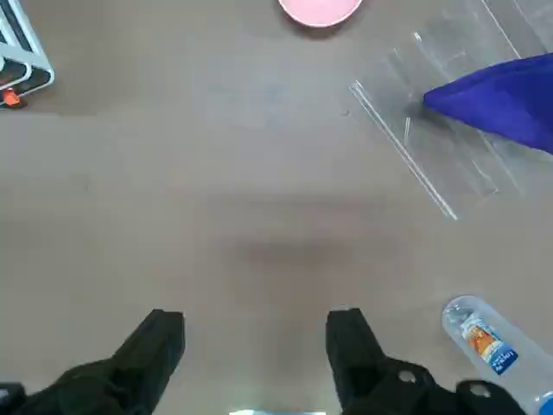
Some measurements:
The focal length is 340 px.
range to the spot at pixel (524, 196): 22.4 inches.
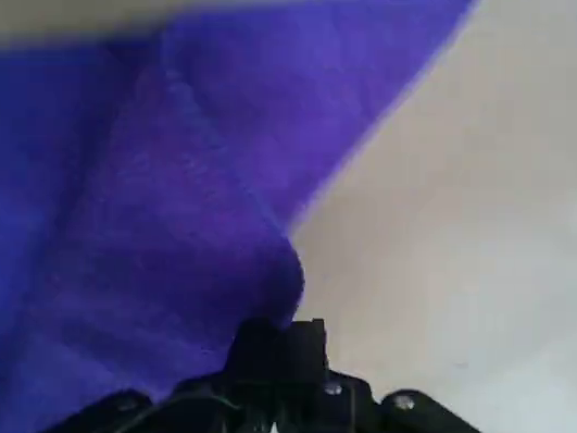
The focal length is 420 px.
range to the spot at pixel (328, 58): 7.0 inches.
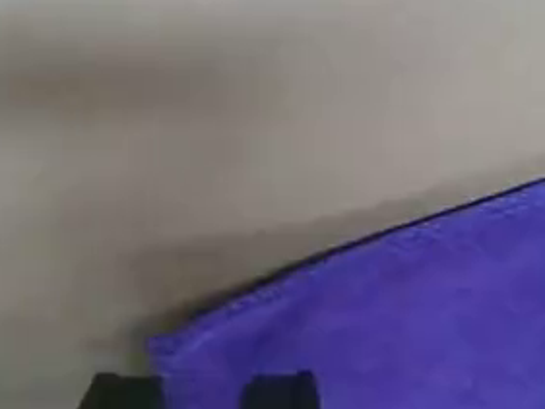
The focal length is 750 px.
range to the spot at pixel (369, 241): 8.1 inches.
